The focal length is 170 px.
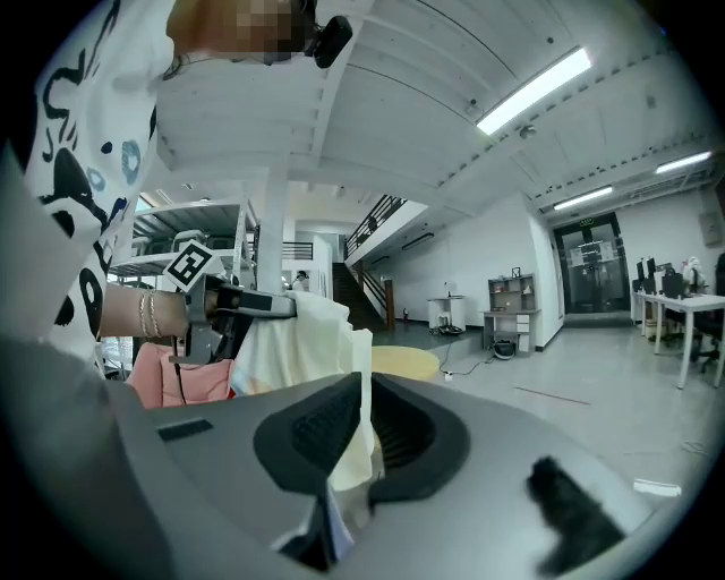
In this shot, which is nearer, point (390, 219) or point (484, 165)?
point (484, 165)

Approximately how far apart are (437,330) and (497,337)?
3.884 feet

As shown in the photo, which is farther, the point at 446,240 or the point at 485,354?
the point at 446,240

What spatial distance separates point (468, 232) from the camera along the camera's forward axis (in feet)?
11.043

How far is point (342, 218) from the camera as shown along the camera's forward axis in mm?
8080

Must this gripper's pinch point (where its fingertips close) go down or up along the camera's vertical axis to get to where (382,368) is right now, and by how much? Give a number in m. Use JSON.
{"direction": "down", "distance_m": 0.320}

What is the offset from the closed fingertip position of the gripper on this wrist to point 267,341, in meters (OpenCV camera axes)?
(-0.121, 0.013, 0.089)

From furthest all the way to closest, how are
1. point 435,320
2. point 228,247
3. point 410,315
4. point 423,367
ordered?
point 410,315, point 435,320, point 228,247, point 423,367

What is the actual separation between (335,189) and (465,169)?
6.477 meters

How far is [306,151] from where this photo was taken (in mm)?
1702

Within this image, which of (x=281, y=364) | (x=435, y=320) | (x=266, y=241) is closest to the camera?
(x=281, y=364)

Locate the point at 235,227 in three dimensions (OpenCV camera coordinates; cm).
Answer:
(-136.1, -64.4, 143.6)

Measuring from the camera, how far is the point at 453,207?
2.797m

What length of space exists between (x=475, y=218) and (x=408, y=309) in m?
3.342

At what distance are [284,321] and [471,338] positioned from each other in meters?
3.271

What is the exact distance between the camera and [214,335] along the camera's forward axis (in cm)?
17.7

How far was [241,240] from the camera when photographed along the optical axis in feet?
3.518

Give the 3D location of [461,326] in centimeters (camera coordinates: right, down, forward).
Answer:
(189.9, 75.1, 317.2)

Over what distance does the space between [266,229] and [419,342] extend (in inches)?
108.89

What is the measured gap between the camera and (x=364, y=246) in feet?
18.604

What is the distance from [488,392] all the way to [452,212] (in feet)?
11.202

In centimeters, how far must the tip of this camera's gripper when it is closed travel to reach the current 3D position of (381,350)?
102.7

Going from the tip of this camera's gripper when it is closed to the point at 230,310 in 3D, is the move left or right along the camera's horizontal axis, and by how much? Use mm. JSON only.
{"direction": "left", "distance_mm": 170}

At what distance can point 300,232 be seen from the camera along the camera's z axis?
766.3 cm

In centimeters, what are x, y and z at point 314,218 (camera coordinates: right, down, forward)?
(-251.0, -337.3, 748.3)

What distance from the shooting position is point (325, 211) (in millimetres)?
7711

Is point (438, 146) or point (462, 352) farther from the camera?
point (462, 352)
